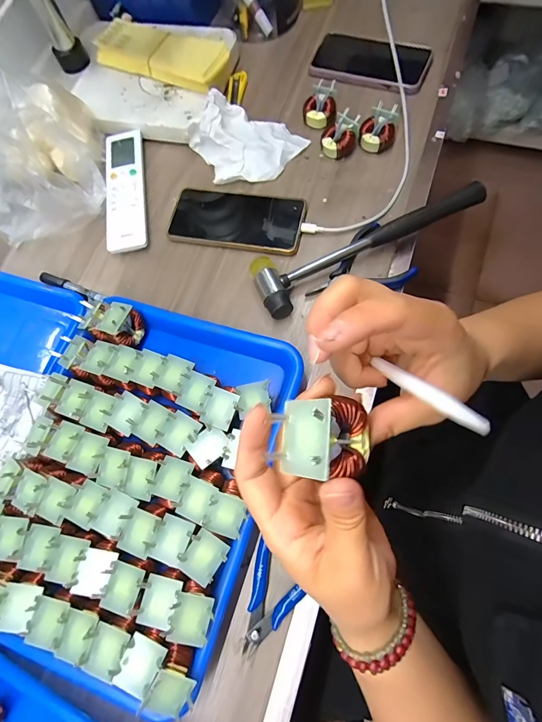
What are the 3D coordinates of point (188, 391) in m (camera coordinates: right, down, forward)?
(-0.078, 0.032, 0.328)

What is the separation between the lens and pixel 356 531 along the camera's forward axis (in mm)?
154

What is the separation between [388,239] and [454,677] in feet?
1.235

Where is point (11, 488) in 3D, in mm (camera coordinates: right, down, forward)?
(-238, 120, 312)

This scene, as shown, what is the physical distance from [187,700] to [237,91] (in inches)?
27.66

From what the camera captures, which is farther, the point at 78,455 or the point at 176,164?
the point at 176,164

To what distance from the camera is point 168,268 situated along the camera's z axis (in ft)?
1.416

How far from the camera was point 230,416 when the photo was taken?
316mm

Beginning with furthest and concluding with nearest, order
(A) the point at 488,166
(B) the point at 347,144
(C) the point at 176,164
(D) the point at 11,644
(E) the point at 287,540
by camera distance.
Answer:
(A) the point at 488,166, (C) the point at 176,164, (B) the point at 347,144, (D) the point at 11,644, (E) the point at 287,540

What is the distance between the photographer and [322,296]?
16.6 cm

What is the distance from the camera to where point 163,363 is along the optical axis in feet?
1.107

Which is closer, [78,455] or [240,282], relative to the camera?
[78,455]

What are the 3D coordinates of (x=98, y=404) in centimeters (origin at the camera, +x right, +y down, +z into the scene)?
(-16.6, 4.5, 33.2)

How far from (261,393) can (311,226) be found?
0.221m

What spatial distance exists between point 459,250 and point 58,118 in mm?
1471

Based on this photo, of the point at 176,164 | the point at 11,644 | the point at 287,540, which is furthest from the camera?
the point at 176,164

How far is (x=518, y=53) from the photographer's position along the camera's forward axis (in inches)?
45.38

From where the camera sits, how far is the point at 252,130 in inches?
18.69

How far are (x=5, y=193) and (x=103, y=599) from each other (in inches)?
16.61

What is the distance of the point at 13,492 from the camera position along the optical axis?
31.3cm

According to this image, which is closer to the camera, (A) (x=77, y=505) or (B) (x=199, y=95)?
(A) (x=77, y=505)

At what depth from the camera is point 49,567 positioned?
28.1cm

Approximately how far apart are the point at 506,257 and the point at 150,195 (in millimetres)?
1495
